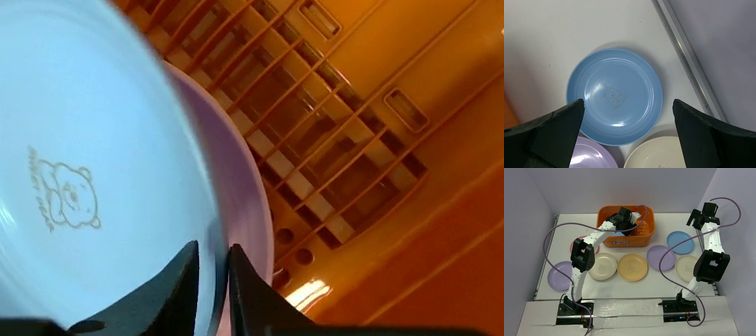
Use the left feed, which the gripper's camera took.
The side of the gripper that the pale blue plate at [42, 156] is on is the left.
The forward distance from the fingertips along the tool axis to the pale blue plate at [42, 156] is 0.044 m.
